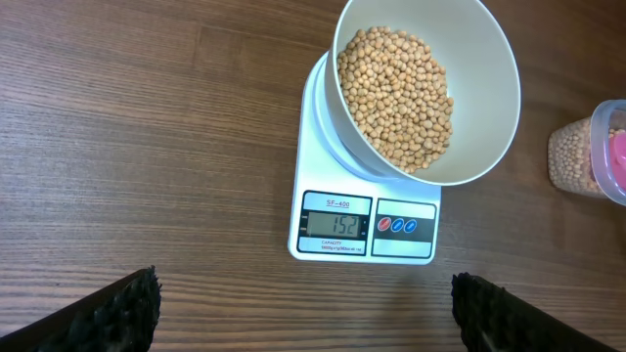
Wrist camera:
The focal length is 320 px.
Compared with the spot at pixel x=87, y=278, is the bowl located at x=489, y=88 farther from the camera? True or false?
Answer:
true
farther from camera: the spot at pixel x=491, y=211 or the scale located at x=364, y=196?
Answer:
I think the spot at pixel x=491, y=211.
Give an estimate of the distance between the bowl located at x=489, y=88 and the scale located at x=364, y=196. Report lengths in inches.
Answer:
5.8 inches
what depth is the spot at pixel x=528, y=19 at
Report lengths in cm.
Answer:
It's roughly 42.7 centimetres from the lens.
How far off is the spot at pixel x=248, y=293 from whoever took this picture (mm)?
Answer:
Approximately 275 millimetres.
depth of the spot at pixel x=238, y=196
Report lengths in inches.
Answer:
I'd estimate 11.1 inches.
